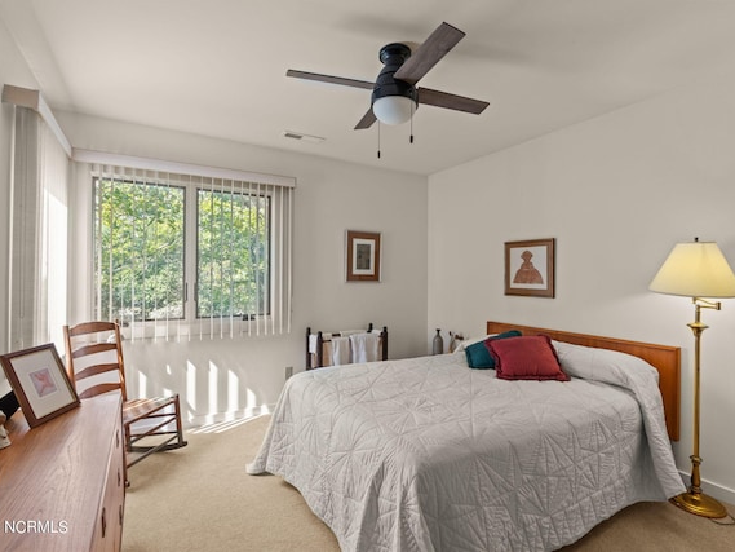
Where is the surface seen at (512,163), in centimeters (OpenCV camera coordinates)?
(135, -105, 366)

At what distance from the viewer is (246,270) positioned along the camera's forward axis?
362 cm

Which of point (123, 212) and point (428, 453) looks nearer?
point (428, 453)

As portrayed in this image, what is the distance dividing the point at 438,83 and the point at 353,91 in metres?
0.55

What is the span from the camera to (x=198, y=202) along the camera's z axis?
3449 mm

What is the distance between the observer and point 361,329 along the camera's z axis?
427cm

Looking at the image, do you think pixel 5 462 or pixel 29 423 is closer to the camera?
pixel 5 462

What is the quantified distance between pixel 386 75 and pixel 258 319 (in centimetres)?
248

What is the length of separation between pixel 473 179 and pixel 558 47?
79.6 inches

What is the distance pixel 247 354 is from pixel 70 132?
7.48 ft

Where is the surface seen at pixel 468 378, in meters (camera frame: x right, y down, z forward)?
(0.69, 0.70, 2.67)

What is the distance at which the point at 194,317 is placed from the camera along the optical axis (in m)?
3.43

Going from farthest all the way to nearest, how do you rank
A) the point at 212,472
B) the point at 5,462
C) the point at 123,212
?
1. the point at 123,212
2. the point at 212,472
3. the point at 5,462

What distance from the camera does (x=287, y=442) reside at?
2.49 metres

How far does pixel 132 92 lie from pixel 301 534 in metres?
2.95

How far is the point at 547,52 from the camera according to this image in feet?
6.97

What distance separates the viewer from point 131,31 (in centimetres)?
198

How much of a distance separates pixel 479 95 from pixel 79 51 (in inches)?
94.3

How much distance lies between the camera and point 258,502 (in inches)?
91.0

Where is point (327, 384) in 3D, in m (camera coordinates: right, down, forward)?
(-0.25, 0.67, 2.40)

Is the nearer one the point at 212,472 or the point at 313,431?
the point at 313,431

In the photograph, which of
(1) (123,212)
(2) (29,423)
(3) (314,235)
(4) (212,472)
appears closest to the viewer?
(2) (29,423)

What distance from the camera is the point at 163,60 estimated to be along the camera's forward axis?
2240 mm
